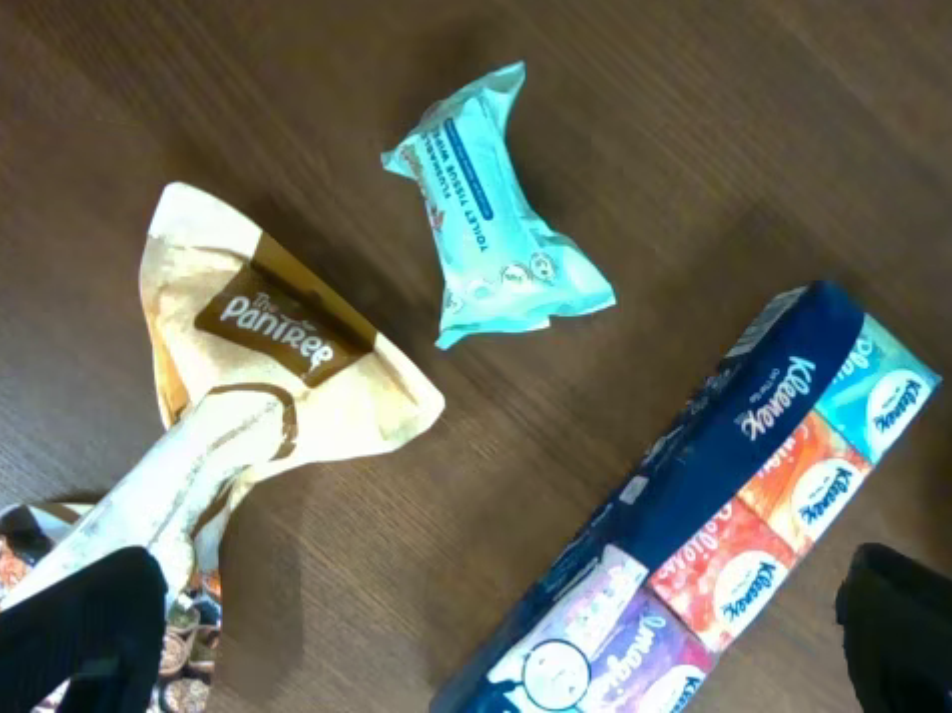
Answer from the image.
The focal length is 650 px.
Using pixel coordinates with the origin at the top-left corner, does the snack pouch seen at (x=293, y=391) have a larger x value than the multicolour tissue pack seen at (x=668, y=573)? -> no
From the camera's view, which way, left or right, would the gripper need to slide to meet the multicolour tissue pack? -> right
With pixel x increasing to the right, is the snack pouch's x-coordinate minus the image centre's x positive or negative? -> negative
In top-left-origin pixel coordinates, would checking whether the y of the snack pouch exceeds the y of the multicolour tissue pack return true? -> no
